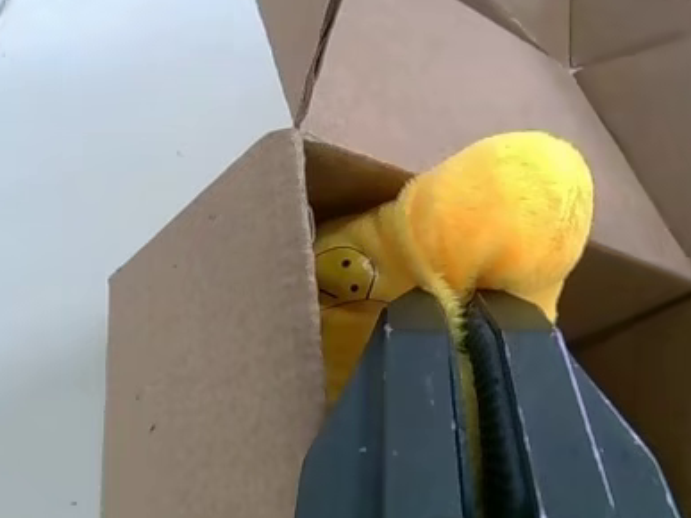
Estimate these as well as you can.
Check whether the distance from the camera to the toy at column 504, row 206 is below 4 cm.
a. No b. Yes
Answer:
a
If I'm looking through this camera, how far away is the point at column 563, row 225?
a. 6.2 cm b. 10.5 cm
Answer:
b
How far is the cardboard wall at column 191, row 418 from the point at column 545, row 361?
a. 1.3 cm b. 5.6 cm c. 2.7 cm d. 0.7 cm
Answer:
b
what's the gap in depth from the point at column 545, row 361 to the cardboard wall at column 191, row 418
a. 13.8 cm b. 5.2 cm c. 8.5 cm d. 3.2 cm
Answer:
d
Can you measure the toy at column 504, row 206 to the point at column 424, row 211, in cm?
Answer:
1.2 cm
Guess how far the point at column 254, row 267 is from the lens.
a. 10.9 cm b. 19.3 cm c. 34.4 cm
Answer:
a
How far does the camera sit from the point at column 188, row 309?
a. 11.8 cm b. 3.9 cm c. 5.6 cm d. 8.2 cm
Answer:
a
